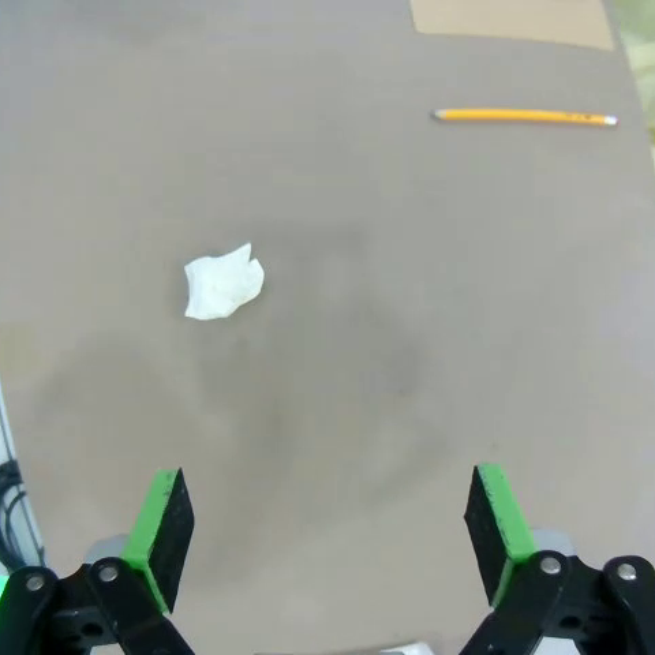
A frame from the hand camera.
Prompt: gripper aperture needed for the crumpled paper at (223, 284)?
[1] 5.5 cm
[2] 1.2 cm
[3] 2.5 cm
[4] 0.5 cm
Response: 1

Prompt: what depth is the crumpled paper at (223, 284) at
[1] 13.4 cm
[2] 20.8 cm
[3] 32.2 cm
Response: 3

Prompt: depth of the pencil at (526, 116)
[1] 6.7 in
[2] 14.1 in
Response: 2

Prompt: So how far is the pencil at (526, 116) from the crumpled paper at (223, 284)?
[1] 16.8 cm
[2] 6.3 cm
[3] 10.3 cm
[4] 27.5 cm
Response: 4

